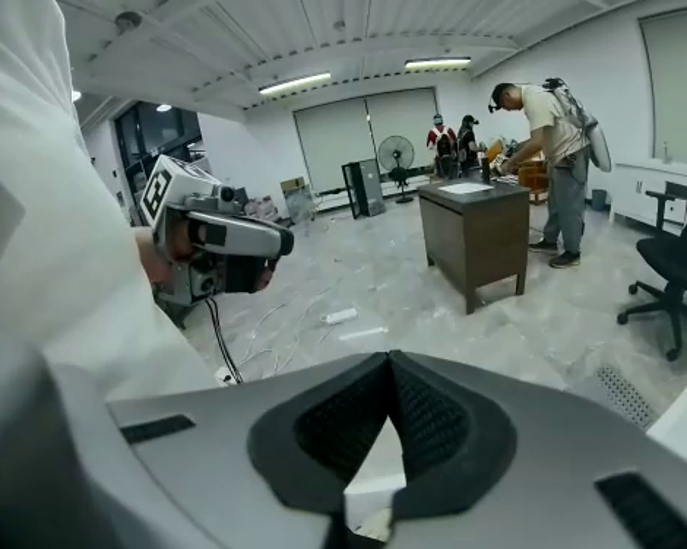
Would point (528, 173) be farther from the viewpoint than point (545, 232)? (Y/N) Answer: Y
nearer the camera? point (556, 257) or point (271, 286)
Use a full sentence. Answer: Between point (556, 257) and point (271, 286), the one more in the foreground is point (556, 257).
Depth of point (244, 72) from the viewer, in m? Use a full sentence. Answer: Measured from the camera, point (244, 72) is 2.53 m away.
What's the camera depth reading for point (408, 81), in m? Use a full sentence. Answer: In camera coordinates, point (408, 81) has a depth of 3.85 m.
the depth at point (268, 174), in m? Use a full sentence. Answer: In this image, the depth of point (268, 174) is roughly 5.08 m.
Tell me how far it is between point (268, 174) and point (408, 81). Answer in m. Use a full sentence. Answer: The distance separating point (268, 174) and point (408, 81) is roughly 4.08 m.
